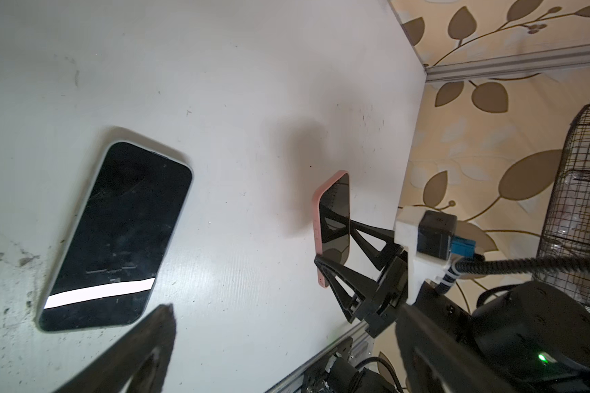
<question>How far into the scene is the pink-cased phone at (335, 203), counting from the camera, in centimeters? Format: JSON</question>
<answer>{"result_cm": 29.1}</answer>
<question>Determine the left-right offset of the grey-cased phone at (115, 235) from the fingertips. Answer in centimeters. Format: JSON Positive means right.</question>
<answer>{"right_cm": -14.3}</answer>
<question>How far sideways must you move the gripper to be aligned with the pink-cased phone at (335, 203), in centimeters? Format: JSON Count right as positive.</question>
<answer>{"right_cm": 6.3}</answer>
